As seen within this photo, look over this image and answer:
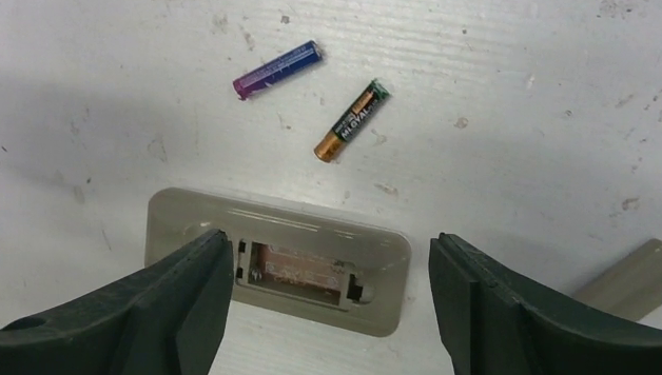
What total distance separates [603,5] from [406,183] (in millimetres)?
108

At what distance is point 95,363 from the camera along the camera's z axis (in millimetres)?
65

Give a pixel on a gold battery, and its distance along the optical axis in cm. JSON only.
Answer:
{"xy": [351, 120], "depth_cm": 20.4}

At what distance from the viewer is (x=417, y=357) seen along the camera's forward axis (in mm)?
224

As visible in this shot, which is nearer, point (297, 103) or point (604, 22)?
point (604, 22)

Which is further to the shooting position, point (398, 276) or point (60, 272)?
point (60, 272)

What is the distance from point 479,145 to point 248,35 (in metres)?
0.120

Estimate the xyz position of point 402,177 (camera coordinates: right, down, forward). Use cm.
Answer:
(3.3, -0.5, 21.2)

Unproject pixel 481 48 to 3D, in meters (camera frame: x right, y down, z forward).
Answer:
(0.065, -0.060, 0.194)

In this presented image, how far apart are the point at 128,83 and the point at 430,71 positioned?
15.5cm

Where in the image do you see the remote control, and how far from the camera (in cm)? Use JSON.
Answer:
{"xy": [302, 265], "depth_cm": 21.4}

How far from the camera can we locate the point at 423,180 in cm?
21.0

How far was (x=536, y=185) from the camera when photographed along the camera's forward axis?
0.648ft

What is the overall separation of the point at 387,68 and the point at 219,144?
92mm

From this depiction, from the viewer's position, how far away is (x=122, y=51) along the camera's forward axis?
0.238m

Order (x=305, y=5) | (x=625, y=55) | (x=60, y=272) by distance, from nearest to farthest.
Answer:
(x=625, y=55) → (x=305, y=5) → (x=60, y=272)

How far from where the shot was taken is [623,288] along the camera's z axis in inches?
7.47

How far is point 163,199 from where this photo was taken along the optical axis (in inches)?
9.37

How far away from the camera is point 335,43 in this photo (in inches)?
8.25

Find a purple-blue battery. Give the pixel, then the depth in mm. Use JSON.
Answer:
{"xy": [277, 70], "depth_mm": 209}
